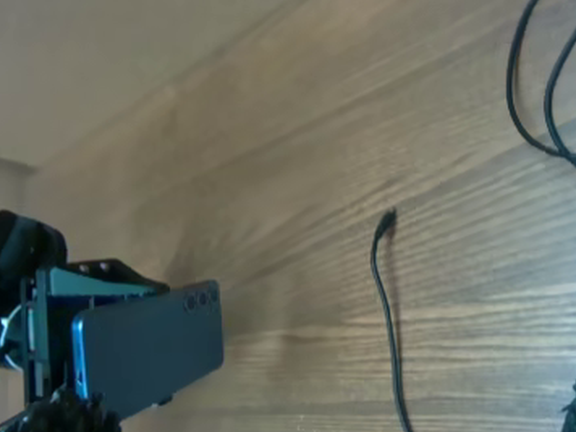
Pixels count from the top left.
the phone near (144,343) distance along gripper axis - 22.2 cm
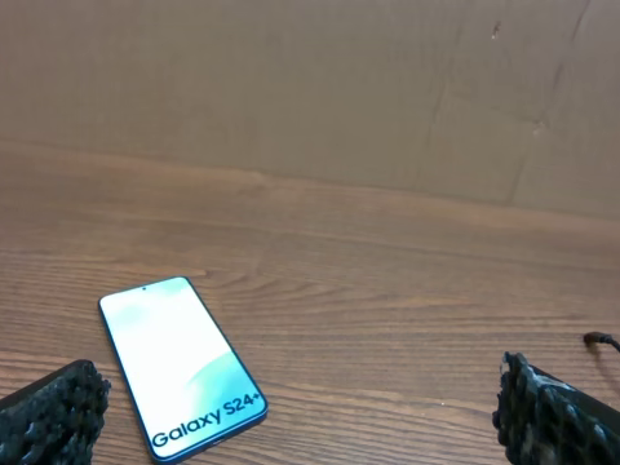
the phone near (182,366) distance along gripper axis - 14.9 cm
